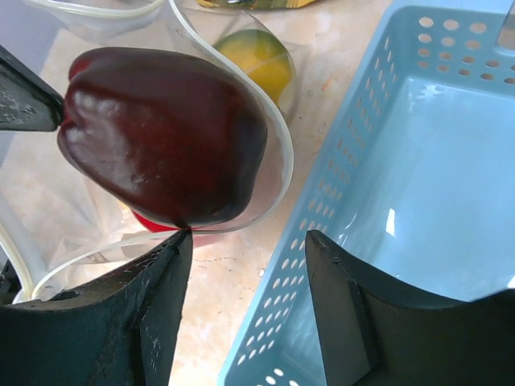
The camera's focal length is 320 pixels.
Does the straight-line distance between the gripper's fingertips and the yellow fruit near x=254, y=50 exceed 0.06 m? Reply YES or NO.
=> YES
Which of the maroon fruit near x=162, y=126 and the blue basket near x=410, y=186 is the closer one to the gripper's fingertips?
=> The maroon fruit
